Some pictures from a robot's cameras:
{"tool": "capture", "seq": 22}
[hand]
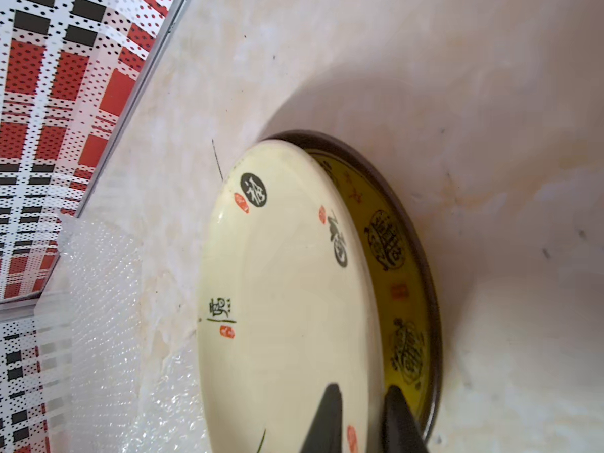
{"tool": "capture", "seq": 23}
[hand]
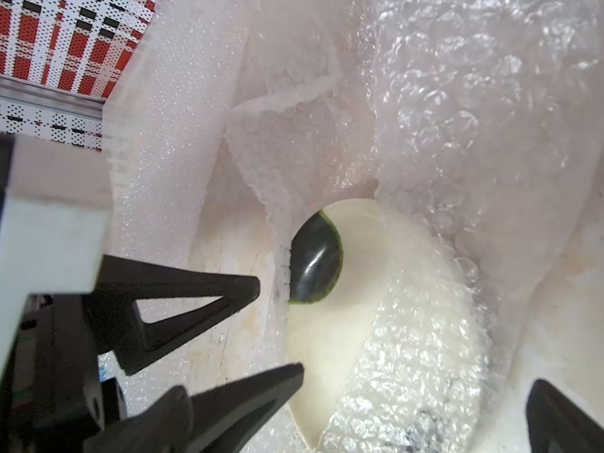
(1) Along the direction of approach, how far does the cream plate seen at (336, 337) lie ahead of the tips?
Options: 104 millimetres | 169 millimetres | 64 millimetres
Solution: 104 millimetres
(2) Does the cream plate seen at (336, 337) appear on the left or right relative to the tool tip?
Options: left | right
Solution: left
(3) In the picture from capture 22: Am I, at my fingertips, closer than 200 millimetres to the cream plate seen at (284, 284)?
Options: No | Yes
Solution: Yes
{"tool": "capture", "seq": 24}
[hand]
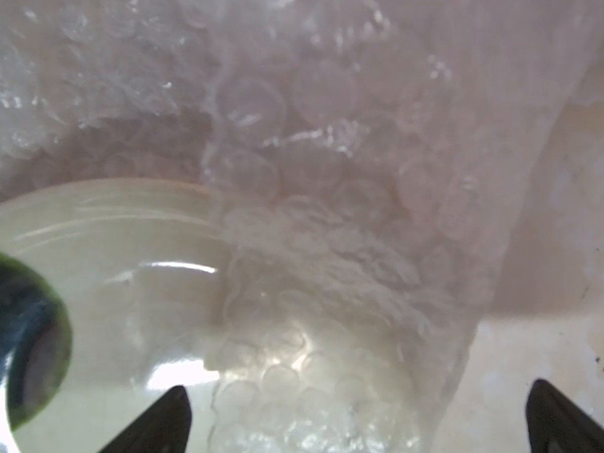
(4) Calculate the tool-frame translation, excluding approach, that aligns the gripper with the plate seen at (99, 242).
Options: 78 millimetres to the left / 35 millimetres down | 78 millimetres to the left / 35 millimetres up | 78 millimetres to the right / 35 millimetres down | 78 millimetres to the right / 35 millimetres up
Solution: 78 millimetres to the left / 35 millimetres up
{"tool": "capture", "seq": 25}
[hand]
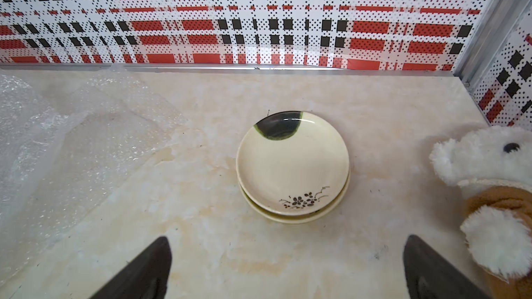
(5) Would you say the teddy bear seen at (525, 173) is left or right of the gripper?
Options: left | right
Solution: right
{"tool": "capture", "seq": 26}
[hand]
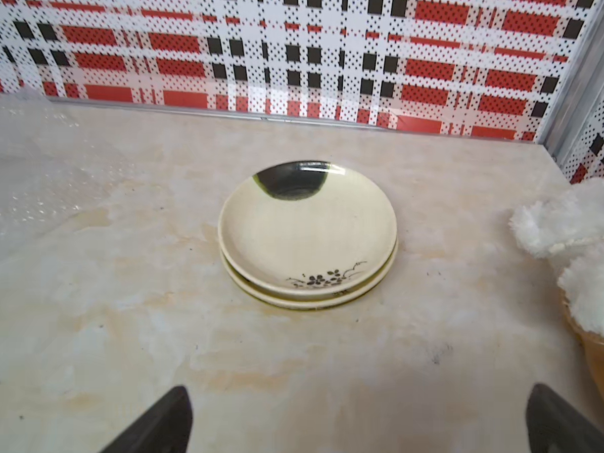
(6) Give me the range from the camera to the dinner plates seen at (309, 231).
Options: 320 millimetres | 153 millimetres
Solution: 320 millimetres
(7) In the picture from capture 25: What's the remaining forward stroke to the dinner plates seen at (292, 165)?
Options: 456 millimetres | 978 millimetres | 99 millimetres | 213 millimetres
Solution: 213 millimetres
